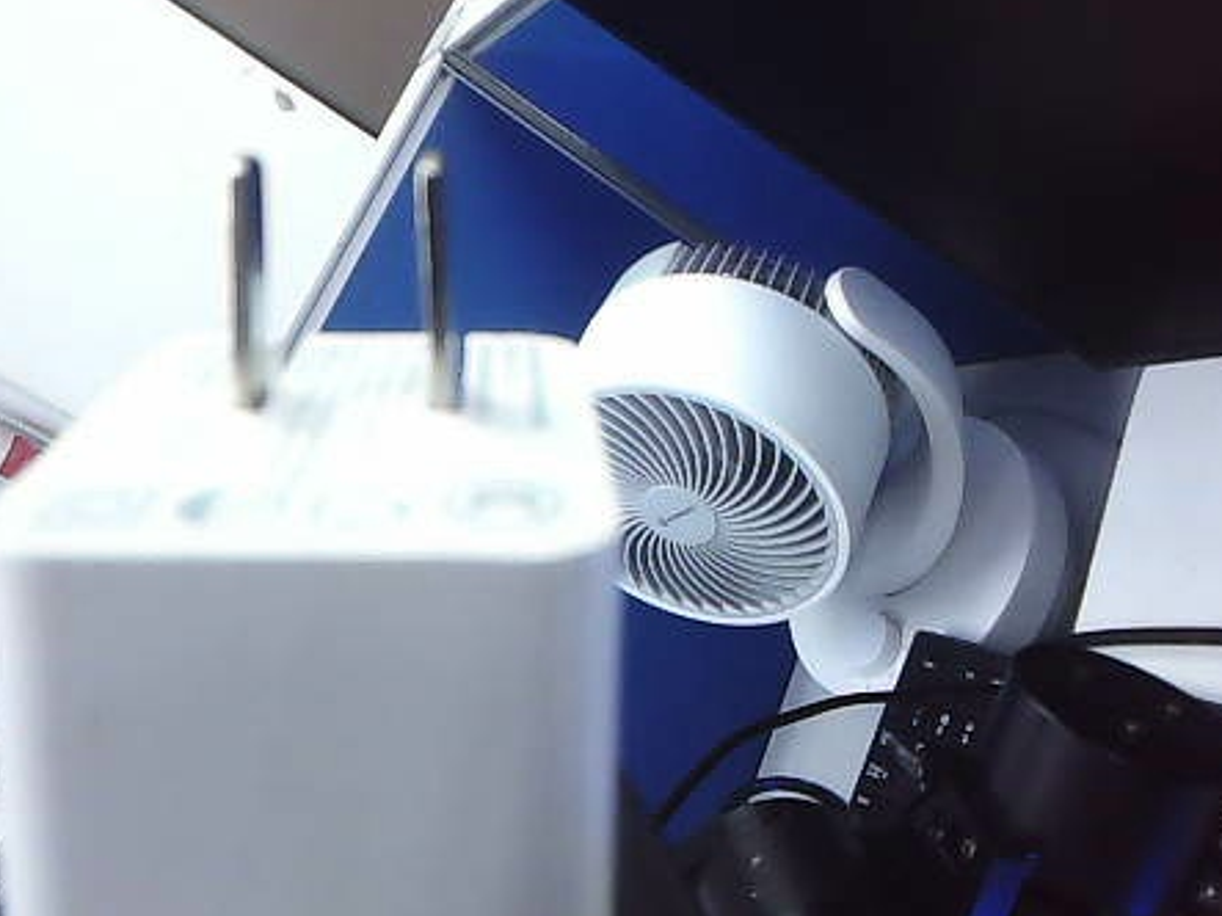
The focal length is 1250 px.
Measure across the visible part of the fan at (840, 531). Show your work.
Actual size ≈ 26.3 cm
Edges: (794, 265), (867, 686)
Size in the image = sqrt((867 - 794)^2 + (686 - 265)^2) = 427 px
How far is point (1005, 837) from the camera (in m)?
0.34
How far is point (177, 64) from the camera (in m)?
1.93
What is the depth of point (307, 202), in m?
1.99
